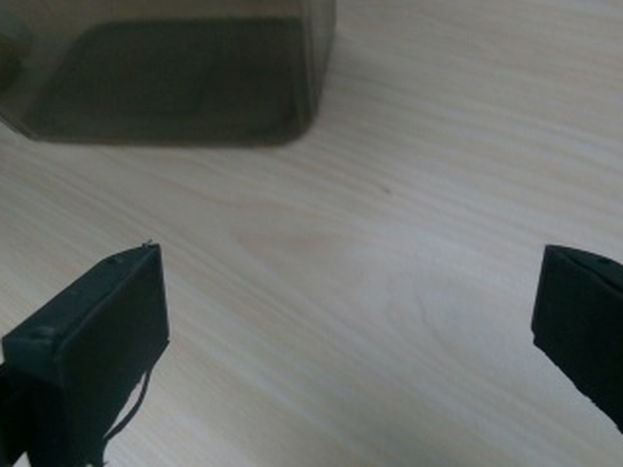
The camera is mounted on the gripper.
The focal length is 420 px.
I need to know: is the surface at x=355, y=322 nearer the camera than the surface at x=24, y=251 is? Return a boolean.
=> true
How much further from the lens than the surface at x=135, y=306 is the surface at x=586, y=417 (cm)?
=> about 7 cm
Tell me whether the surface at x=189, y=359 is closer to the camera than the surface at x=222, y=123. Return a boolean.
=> true
